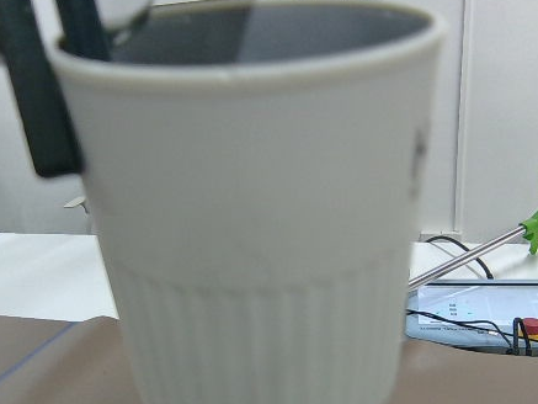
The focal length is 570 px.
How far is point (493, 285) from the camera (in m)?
0.996
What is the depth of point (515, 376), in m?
0.593
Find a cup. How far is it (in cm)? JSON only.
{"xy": [250, 128], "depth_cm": 8.0}
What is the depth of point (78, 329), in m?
0.766
